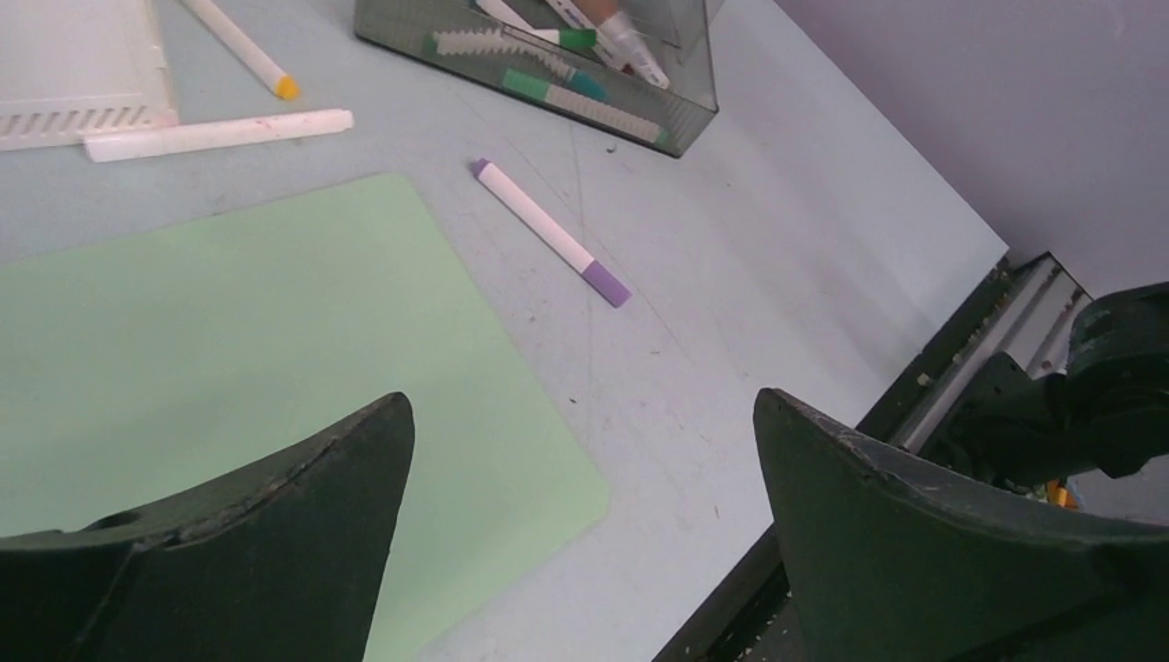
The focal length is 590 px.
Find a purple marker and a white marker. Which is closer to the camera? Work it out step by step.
Purple marker: at (488, 175), depth ≈ 35.5 cm
White marker: at (135, 144), depth ≈ 27.7 cm
Comparison: 27.7 < 35.5
Closer to the camera: white marker
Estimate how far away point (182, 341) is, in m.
0.251
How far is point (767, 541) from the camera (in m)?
0.319
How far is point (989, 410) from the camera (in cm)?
40.5
